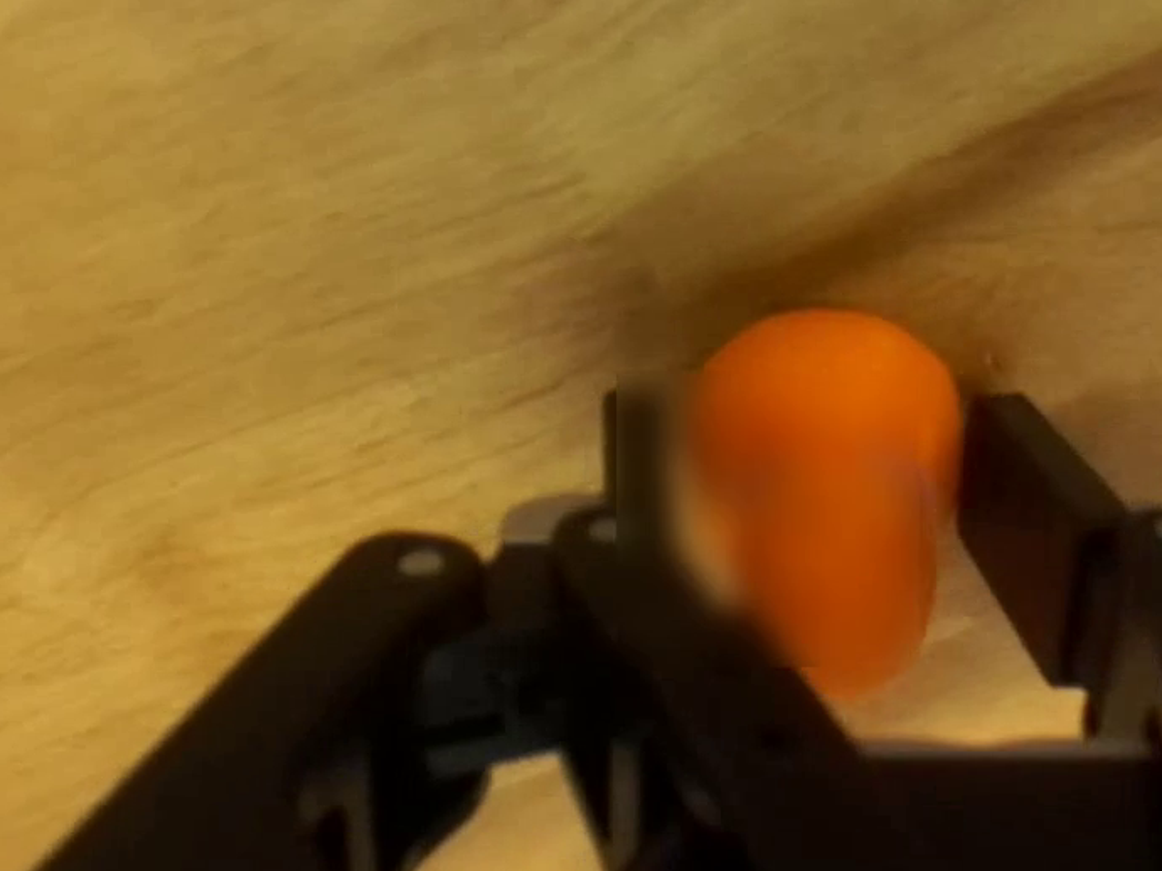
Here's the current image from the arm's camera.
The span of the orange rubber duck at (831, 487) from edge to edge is 3.4 cm.
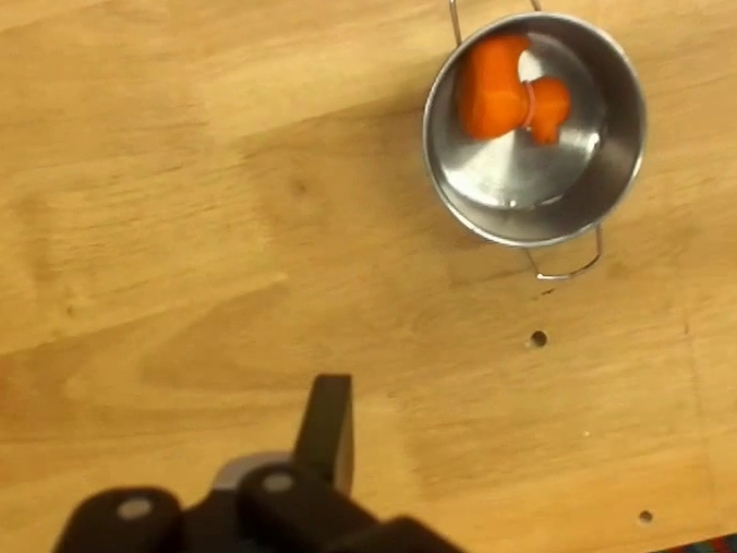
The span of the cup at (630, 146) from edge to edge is 10.4 cm.
